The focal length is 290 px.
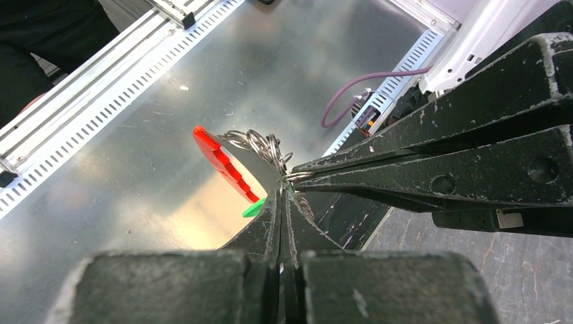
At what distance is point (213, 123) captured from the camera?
0.538m

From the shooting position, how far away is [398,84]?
0.589 m

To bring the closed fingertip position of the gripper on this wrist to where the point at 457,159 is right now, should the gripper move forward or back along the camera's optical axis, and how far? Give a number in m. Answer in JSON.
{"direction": "back", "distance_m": 0.044}

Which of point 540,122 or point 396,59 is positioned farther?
point 396,59

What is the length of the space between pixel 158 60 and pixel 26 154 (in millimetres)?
280

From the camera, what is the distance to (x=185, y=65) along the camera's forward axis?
565 millimetres

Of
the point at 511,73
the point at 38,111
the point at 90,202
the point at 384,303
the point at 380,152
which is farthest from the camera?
the point at 38,111

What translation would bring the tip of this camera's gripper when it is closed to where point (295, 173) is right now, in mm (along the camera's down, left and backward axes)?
(-12, -8, -8)

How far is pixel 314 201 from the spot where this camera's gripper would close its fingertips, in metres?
0.370

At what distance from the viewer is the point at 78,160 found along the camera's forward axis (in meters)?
0.501

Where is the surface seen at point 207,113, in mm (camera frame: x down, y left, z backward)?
(-92, 145, -542)

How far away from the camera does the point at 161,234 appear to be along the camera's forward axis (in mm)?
480

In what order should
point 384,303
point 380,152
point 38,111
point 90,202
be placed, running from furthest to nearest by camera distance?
point 38,111
point 90,202
point 380,152
point 384,303

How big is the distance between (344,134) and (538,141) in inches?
18.66

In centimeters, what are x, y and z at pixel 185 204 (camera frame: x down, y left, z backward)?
(7.1, 17.0, -49.6)

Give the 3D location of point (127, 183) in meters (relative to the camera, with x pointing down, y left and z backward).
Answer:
(0.037, 0.271, -0.497)

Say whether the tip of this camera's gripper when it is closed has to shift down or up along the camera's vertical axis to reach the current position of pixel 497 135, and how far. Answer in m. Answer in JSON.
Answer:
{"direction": "up", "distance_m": 0.027}

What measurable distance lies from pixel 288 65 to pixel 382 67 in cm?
19.6

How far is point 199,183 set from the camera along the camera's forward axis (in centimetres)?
50.7

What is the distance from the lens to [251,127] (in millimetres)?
542

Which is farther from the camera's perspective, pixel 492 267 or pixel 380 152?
pixel 492 267

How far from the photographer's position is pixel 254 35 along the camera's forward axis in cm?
59.5

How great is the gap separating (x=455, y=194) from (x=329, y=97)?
48.6 cm

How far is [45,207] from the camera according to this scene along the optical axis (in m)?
0.477

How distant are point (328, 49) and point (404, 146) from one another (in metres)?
0.530

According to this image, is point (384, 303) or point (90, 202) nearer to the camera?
point (384, 303)

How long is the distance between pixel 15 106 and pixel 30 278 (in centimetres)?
34.9
